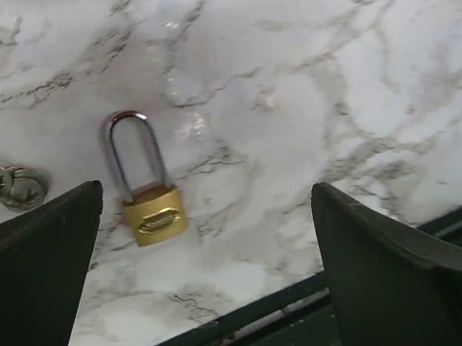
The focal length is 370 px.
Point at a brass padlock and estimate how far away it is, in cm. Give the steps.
Position in the image: (155, 212)
Edge pixels: (122, 110), (163, 240)
Size in the image = √((163 - 122)² + (240 - 110)²) = 136 px
True size ≈ 7.3 cm
Depth = focal length · true size / size in the image = 370 · 7.3 / 136 = 19.9 cm
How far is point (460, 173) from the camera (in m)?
0.328
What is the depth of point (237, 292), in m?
0.251
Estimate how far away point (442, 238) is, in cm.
34.4
